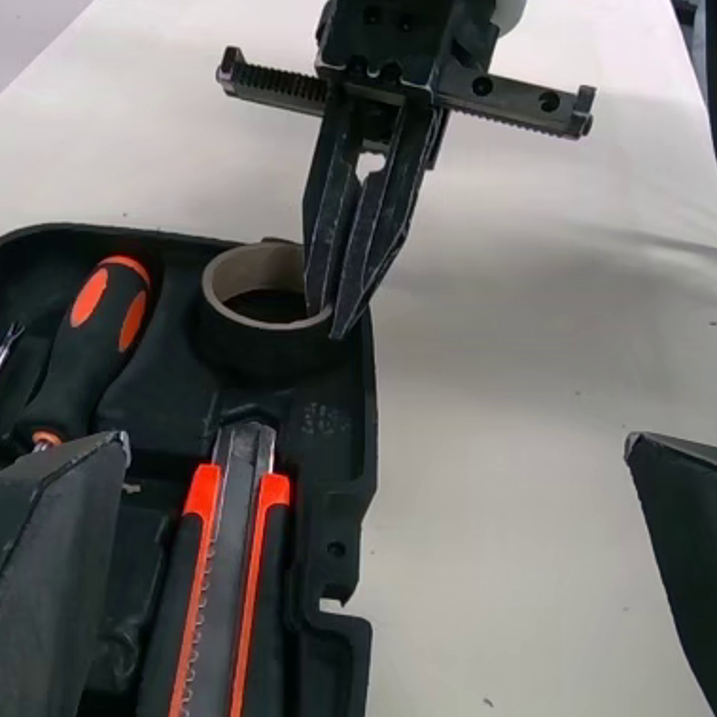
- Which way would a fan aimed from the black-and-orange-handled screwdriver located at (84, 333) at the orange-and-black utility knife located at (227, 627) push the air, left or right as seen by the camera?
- right
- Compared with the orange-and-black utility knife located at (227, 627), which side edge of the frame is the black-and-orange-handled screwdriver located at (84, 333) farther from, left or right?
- right
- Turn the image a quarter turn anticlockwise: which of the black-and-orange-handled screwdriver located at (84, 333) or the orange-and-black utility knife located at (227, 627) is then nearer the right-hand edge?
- the orange-and-black utility knife
